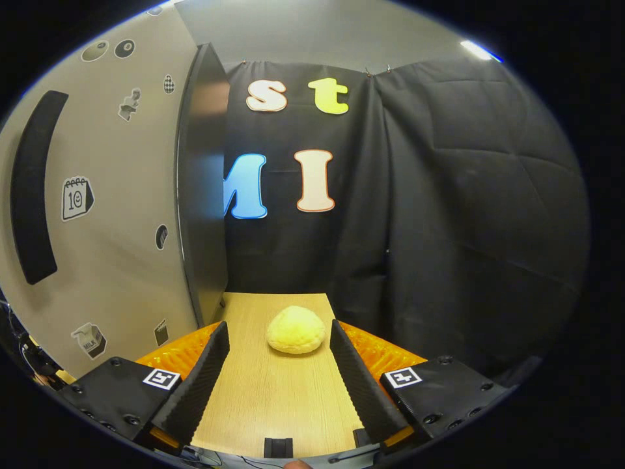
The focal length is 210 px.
Prompt: Do you think the point at <449, 286> or the point at <142, 214> is closer to the camera?
A: the point at <449, 286> B: the point at <142, 214>
Response: B

Prompt: Camera-to-point at <397, 153> range?
A: 75.2 cm B: 162.2 cm C: 34.9 cm
Response: A

Prompt: Pick the nearer of the point at <216, 256> and the point at <148, 297>.
A: the point at <216, 256> B: the point at <148, 297>
Response: B

Prompt: Compute the depth of the point at <283, 297> in camera coordinates.
A: 77.1 cm B: 42.6 cm
Response: A

Prompt: How far do you reckon the point at <148, 297> is from the point at <216, 256>?
A: 30.7 cm B: 62.9 cm
Response: A

